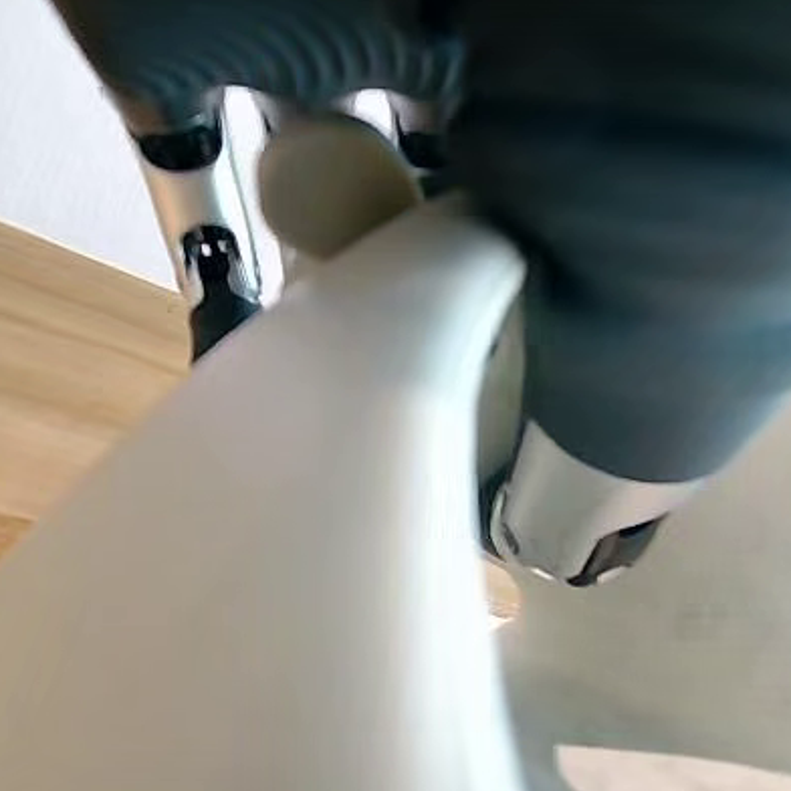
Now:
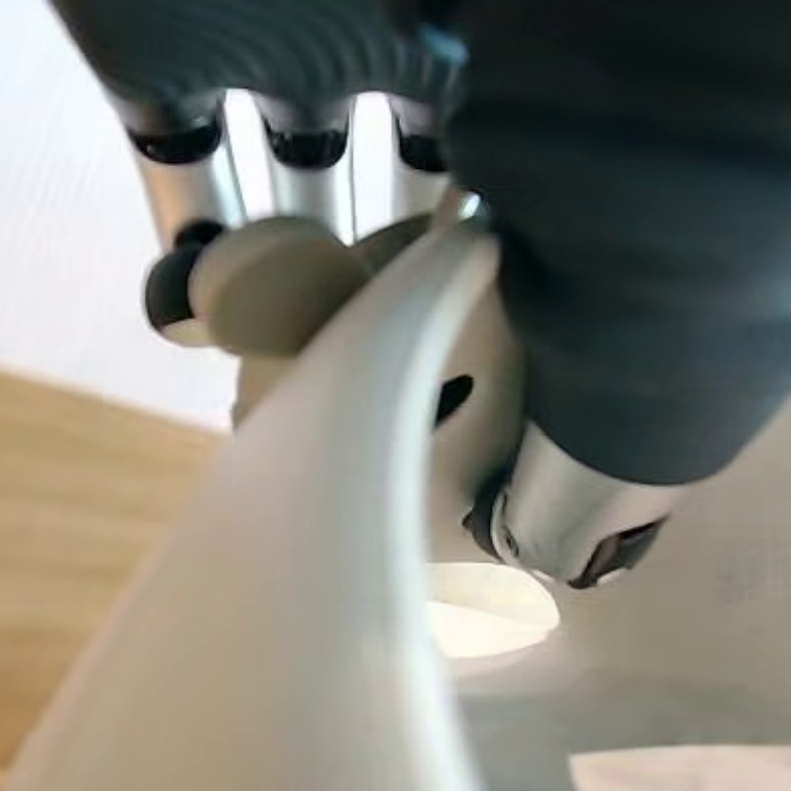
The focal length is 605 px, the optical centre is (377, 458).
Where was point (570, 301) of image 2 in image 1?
on the gripper
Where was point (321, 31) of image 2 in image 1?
on the gripper
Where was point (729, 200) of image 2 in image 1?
on the gripper
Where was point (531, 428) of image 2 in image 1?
on the gripper
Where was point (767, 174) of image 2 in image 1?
on the gripper
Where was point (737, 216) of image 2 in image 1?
on the gripper
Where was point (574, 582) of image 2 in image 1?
on the gripper
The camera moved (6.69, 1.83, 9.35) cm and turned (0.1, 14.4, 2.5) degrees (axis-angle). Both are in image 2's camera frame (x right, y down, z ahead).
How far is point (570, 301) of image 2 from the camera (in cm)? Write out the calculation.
Same point in image 1: it moves with the camera, so can't triangulate
Estimated depth ≈ 6.1 cm
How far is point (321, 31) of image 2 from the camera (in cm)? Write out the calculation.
Same point in image 1: it moves with the camera, so can't triangulate
Estimated depth ≈ 5.8 cm
